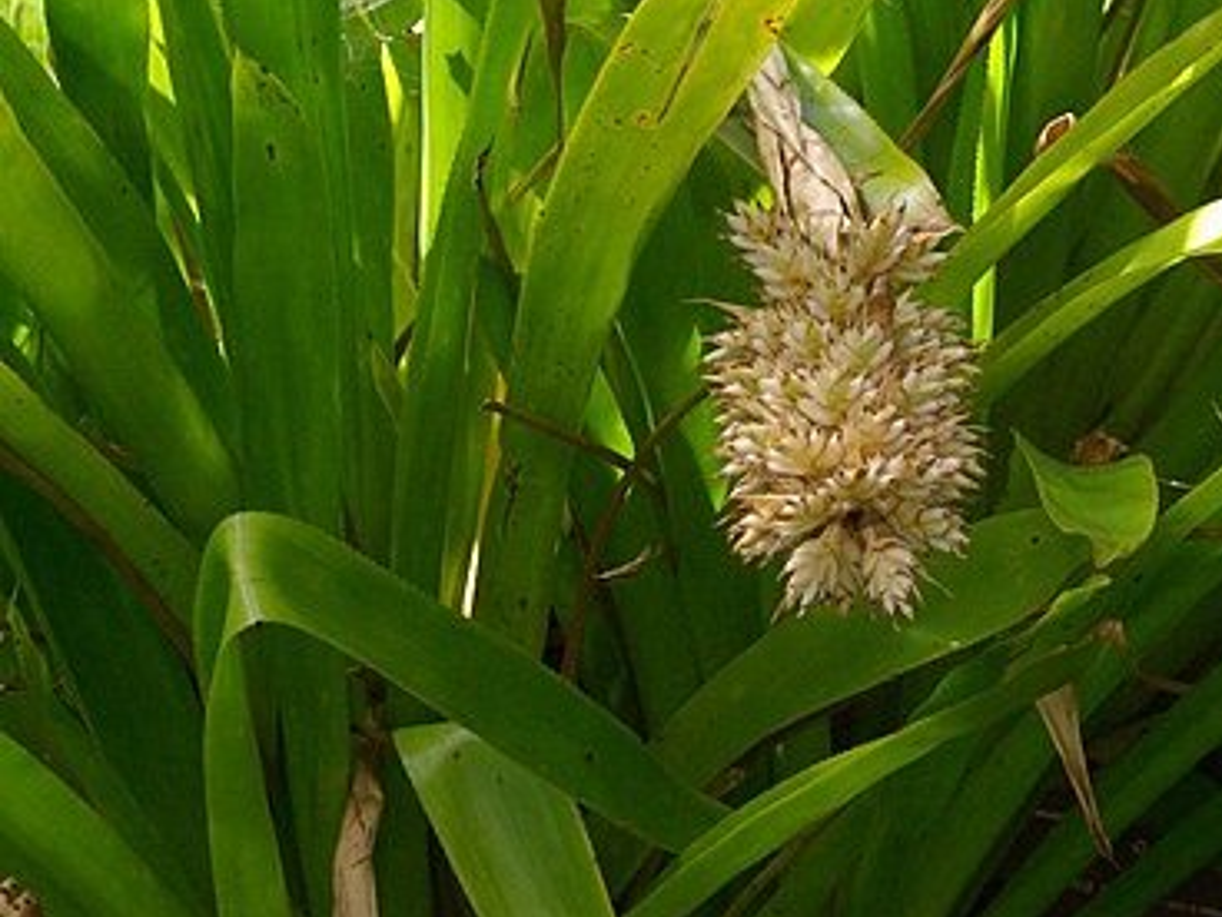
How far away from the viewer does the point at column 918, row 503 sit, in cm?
141.7cm.

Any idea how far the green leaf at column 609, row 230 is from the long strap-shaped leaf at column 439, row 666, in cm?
19.9cm.

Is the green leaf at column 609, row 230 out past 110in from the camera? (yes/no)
No.

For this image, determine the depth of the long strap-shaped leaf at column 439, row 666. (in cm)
165.2cm.

